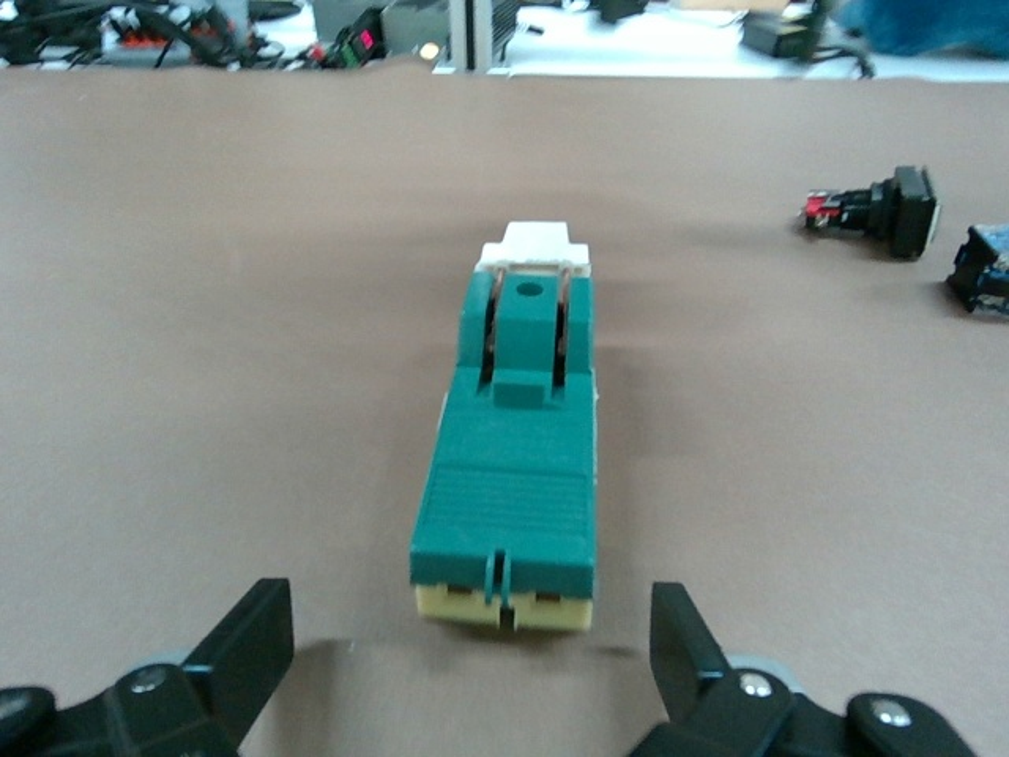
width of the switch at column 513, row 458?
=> 4.3 cm
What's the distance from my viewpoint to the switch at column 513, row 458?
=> 15.8 cm
